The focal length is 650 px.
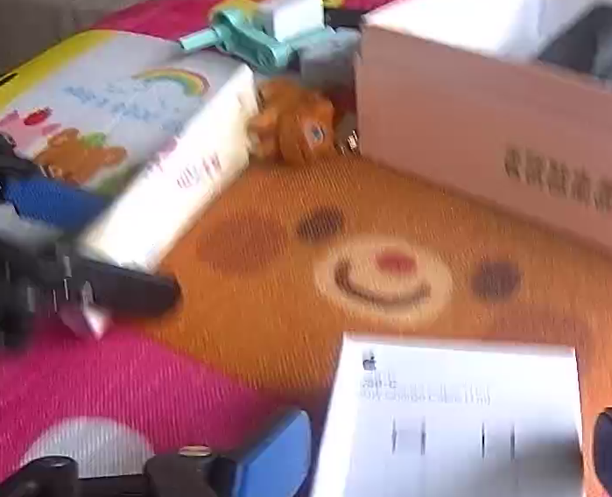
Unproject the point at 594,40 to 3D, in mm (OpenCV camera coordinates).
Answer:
(153, -116, 318)

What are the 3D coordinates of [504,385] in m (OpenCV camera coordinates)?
(0.053, 0.037, 0.168)

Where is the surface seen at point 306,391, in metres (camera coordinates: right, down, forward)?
(-0.001, 0.046, 0.210)

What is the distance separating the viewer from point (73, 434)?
0.206 meters

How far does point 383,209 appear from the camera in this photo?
279mm

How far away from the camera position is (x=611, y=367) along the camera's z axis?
20.1cm

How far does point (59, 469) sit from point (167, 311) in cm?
15.3

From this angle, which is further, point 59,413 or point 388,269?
point 388,269

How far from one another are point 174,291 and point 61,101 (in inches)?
8.47

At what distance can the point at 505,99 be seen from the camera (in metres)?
0.237

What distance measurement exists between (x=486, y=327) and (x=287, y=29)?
253 millimetres

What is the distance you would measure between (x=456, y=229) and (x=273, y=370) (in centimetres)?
9.9

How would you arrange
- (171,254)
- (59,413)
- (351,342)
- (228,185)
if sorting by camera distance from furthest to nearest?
(228,185) → (171,254) → (59,413) → (351,342)

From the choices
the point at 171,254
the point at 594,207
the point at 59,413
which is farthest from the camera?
the point at 171,254

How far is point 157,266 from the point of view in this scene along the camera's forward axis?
26.5cm

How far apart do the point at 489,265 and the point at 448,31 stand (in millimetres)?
142

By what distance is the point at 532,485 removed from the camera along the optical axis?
0.421ft

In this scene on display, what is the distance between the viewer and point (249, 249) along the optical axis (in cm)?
26.8

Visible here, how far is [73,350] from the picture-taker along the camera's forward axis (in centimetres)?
23.5

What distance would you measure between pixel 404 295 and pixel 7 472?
157 mm

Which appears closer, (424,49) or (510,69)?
(510,69)

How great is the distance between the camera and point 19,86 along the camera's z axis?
1.361ft

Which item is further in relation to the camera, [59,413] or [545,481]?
[59,413]
